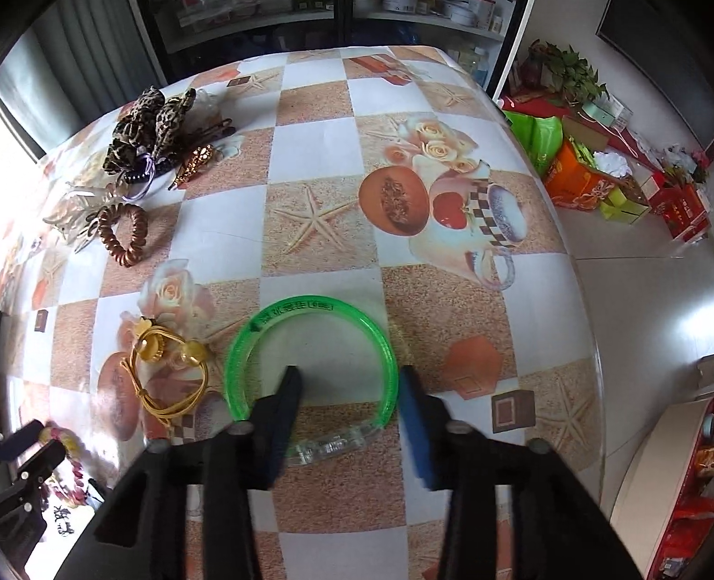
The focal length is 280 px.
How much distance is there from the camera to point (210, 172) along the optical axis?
173mm

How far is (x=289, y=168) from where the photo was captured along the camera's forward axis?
17.2cm

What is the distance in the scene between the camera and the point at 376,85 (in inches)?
8.27

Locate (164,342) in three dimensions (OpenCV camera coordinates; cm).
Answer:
(-10.5, 2.8, 12.7)

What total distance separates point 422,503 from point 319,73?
13.73 inches

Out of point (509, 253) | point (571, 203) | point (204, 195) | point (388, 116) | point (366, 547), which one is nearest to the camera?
point (366, 547)

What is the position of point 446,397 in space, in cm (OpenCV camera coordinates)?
(4.2, 4.9, 12.0)

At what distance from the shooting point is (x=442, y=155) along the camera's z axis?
17.2 centimetres

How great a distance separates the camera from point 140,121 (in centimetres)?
14.5

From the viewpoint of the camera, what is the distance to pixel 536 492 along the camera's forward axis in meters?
0.05

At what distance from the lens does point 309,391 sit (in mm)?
123

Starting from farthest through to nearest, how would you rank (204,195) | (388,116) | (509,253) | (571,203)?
(571,203) > (388,116) > (204,195) > (509,253)

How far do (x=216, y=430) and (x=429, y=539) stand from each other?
12.0cm

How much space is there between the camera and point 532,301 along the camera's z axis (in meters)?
0.13

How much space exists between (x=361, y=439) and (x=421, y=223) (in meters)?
0.12

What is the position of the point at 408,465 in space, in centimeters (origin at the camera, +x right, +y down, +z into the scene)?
(2.4, 8.0, 11.0)

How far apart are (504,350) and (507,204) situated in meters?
0.09

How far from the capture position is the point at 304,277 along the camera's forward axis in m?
0.14

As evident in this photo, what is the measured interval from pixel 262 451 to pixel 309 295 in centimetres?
7.4

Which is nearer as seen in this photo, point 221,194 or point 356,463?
point 356,463

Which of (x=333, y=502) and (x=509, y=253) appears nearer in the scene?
(x=333, y=502)

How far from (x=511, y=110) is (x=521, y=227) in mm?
844

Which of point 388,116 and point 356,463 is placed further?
point 388,116
